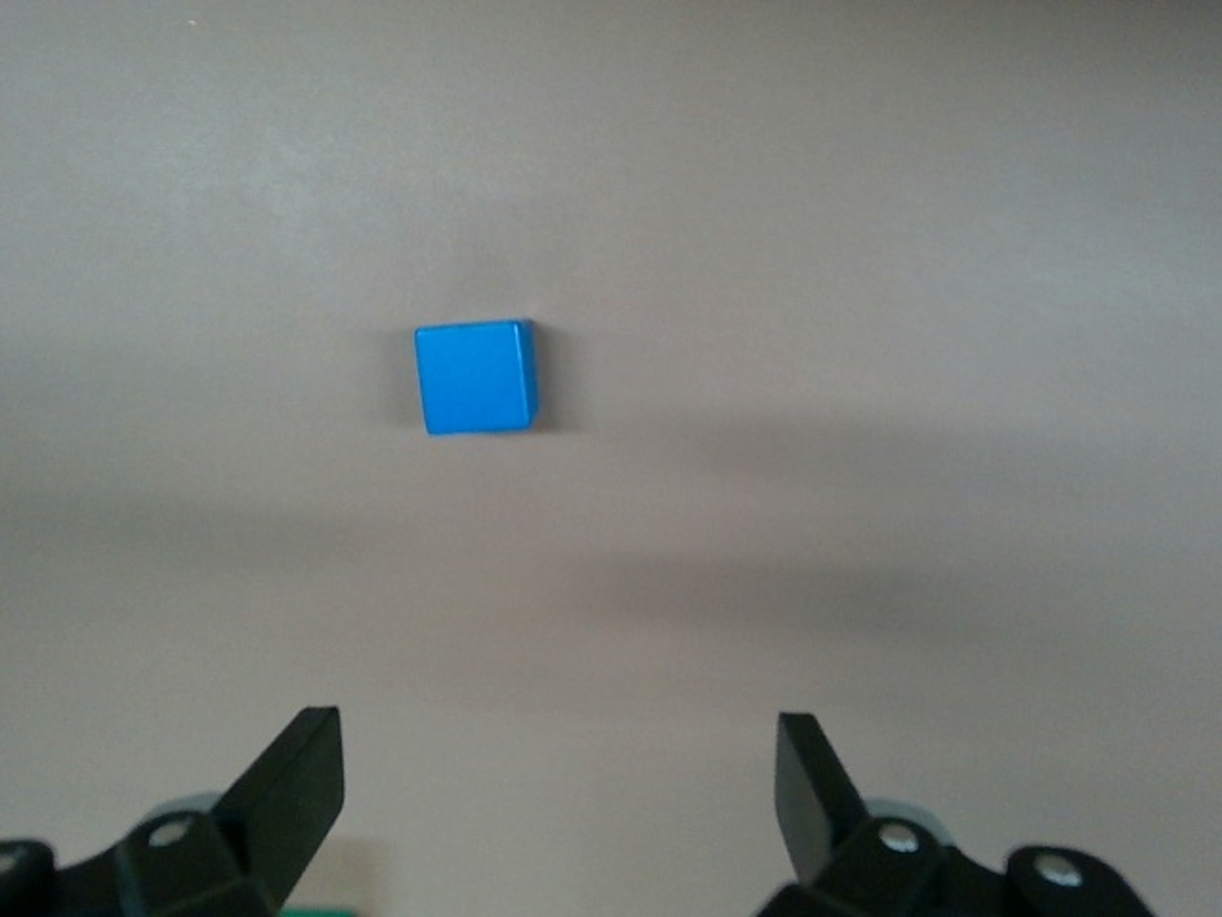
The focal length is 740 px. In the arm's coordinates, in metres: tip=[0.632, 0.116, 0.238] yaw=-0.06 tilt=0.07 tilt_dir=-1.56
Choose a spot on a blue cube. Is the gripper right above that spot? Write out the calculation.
Blue cube: at (476, 377)
Spot straight below the gripper: (588, 489)
Error right in the picture ~ -0.049 m
Error up in the picture ~ 0.064 m
Picture right, in the arm's axes = (cos(yaw), sin(yaw)) = (cos(-0.06), sin(-0.06)) = (0.998, -0.060)
Picture up, in the arm's axes = (-sin(yaw), cos(yaw)) = (0.060, 0.998)
Move = error right * picture right + error up * picture up = -0.049 * (0.998, -0.060) + 0.064 * (0.060, 0.998) = (-0.045, 0.067) m
New position = tip + move = (0.632, 0.116) + (-0.045, 0.067) = (0.587, 0.183) m
Distance to move = sqrt((-0.045)**2 + 0.067**2) = 0.081 m
Lined up (within 0.02 m)? 0.081 >= 0.02, so no
